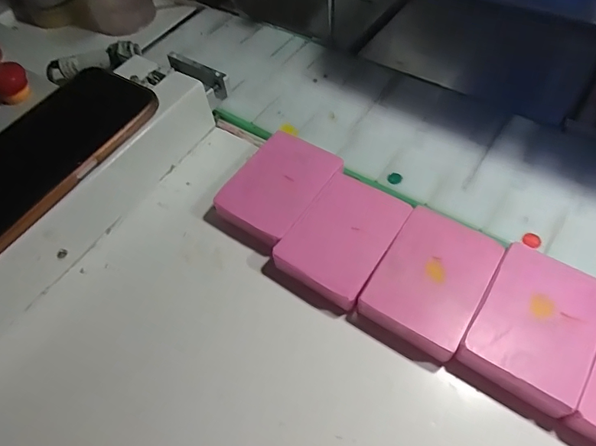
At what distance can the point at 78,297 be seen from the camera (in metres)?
0.29

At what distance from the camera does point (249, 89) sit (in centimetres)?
36.3

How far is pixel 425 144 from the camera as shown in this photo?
1.042 ft

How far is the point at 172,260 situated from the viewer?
293 millimetres

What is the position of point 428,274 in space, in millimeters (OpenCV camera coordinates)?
(76, 30, 251)

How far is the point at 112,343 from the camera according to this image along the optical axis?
29.0 centimetres

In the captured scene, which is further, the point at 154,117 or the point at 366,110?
the point at 366,110

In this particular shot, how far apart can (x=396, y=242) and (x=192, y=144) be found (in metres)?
0.18

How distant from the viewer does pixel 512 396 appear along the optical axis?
0.22m

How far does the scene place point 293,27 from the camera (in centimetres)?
41.9

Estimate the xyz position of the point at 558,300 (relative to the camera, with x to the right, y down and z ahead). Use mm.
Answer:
(143, 43, 235)

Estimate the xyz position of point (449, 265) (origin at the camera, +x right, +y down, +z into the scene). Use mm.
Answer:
(89, 25, 251)

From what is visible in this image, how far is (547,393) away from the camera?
210 mm

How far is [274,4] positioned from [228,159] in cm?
20.1

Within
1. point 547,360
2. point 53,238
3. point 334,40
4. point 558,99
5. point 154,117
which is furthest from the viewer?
point 334,40

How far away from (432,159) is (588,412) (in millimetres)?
177

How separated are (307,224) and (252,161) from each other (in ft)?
0.22

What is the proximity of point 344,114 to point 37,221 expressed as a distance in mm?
227

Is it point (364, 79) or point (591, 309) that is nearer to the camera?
point (591, 309)

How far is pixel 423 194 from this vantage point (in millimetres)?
294

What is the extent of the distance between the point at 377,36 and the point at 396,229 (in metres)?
0.23

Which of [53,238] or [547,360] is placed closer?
[547,360]

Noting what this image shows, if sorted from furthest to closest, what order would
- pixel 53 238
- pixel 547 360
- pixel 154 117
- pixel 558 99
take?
1. pixel 558 99
2. pixel 154 117
3. pixel 53 238
4. pixel 547 360
